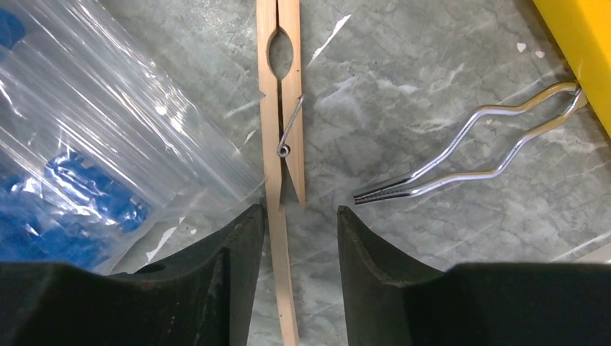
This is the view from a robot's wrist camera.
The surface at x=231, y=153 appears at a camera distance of 13 cm.
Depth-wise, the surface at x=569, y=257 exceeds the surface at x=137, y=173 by 7 cm.
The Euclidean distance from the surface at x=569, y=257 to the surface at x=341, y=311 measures 14 cm.
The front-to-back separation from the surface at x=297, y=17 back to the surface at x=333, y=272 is 5 cm.
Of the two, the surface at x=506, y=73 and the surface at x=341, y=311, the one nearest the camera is the surface at x=506, y=73.
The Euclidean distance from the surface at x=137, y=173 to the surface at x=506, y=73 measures 17 cm.
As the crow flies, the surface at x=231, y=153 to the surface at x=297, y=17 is 6 cm.
